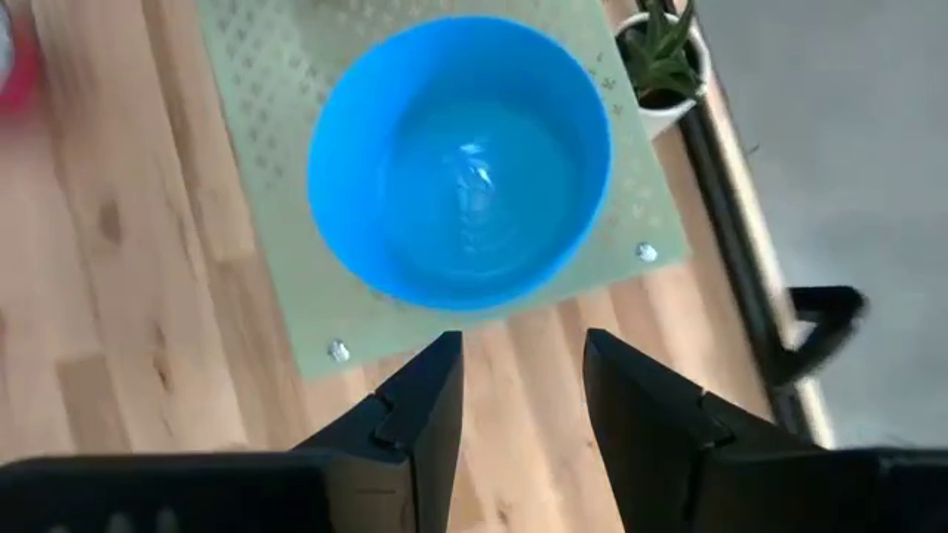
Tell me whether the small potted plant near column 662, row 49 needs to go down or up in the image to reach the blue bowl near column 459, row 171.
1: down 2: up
1

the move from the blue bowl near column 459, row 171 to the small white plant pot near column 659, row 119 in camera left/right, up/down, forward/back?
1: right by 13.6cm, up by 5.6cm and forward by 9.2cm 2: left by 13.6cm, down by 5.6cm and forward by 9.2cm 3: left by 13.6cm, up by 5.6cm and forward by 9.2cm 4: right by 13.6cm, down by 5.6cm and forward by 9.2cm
1

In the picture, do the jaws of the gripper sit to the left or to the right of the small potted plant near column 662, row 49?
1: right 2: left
2

